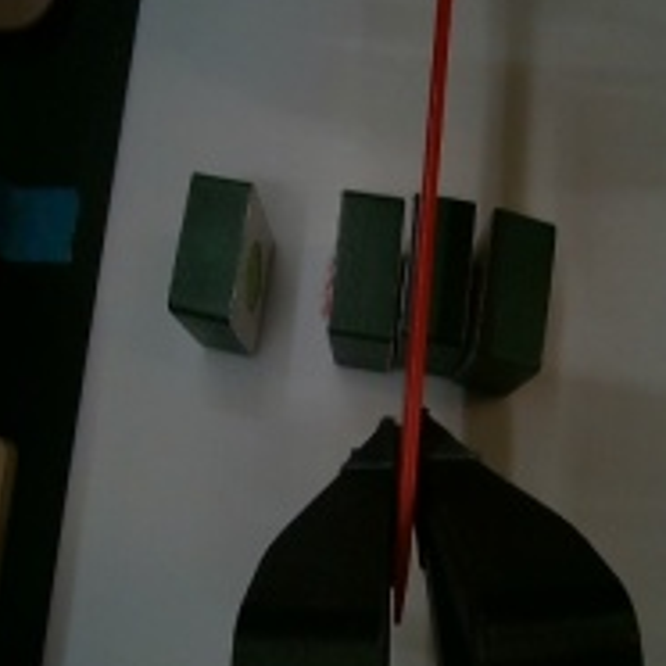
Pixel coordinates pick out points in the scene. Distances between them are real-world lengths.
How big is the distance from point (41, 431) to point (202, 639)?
0.255 feet

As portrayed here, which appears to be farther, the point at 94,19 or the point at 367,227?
the point at 94,19

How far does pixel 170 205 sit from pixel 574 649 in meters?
0.176

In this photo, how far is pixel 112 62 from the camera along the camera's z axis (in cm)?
21.6

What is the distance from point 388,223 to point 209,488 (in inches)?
3.55

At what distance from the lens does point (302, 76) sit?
208 mm

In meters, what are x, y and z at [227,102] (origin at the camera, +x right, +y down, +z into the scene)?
(-0.038, -0.062, 0.209)

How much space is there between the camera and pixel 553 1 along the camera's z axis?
204mm

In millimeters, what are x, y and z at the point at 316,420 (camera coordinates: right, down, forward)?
(-5, 22, 189)

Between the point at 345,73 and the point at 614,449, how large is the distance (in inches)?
5.33

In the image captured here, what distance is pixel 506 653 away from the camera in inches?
2.65

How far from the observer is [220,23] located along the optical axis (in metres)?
0.214

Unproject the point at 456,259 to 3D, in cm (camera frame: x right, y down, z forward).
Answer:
(3.3, -1.5, 15.2)

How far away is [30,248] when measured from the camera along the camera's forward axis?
0.681 ft

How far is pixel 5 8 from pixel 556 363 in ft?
0.730

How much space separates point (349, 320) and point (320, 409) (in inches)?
1.66

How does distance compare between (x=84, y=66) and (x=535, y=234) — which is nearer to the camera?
(x=535, y=234)

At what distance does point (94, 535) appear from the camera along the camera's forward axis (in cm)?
19.0

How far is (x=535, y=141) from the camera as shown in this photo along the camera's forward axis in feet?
0.646

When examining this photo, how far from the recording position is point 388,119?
203 millimetres
